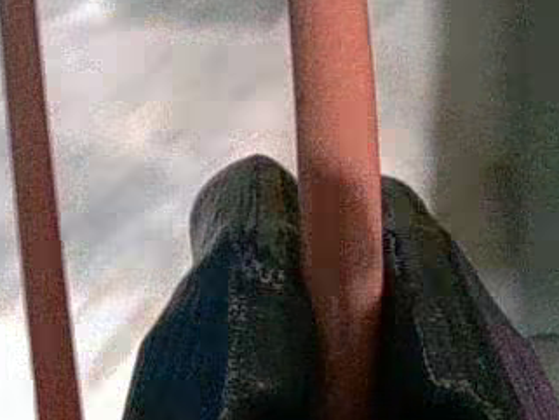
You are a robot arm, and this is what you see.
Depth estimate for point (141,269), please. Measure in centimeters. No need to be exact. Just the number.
74
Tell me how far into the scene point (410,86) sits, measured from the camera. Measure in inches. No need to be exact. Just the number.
35
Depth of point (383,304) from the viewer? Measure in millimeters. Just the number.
72
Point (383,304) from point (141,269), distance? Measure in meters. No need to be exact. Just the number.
0.69
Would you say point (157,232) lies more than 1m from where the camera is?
no
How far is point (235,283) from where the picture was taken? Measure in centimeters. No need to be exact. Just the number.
7
